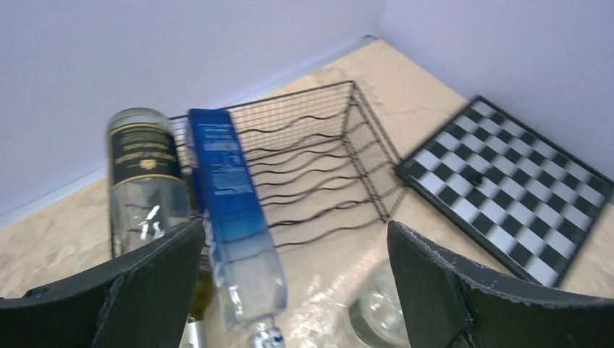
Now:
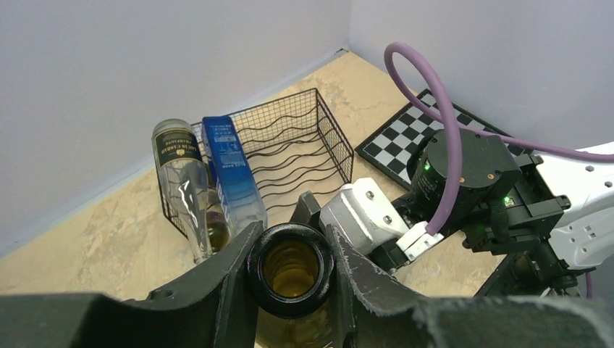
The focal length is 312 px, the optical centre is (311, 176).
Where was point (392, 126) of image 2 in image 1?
[438, 139]
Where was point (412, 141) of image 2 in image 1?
[467, 163]
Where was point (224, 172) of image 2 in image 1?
[217, 203]
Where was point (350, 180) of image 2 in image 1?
[391, 215]
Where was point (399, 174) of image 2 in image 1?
[452, 207]
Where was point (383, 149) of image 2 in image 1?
[429, 170]
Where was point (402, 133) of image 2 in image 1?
[454, 151]
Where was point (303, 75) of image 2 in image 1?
[321, 62]
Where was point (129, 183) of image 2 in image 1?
[76, 192]
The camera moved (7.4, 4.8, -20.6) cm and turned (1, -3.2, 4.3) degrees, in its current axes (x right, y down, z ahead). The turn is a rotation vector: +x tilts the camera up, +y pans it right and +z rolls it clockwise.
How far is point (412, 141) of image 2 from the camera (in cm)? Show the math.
In image 1: (467, 163)
Lens distortion: small
Without the rotation = (467, 163) rotated by (-1, 3.2, -4.3) degrees = (488, 155)
Parallax in x = 488 - 412 = 76 px
Pixels from centre = 488 - 311 = 177 px
Depth = (focal length * move right - pixels from centre * move ahead) / parallax = (312 * 7.4 - 177 * (-20.6)) / 76 = (2308.8 - (-3646.2)) / 76 = 5955 / 76 = 78.4 cm
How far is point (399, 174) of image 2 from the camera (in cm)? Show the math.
In image 1: (452, 207)
Lens distortion: small
Without the rotation = (452, 207) rotated by (-1, 3.2, -4.3) degrees = (476, 202)
Parallax in x = 476 - 399 = 77 px
Pixels from centre = 476 - 311 = 165 px
Depth = (focal length * move right - pixels from centre * move ahead) / parallax = (312 * 7.4 - 165 * (-20.6)) / 77 = (2308.8 - (-3399)) / 77 = 5707.8 / 77 = 74.1 cm
